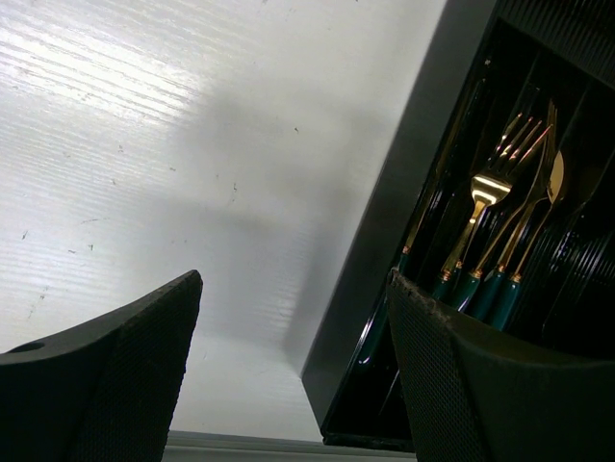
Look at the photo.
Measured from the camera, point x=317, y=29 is 20.7 centimeters away.
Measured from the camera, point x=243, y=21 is 19.7 centimeters away.
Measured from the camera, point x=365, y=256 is 22.7 centimeters away.
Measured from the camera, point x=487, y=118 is 23.9 centimeters away.
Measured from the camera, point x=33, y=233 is 19.6 centimeters away.
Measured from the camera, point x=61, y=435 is 6.7 centimeters away.
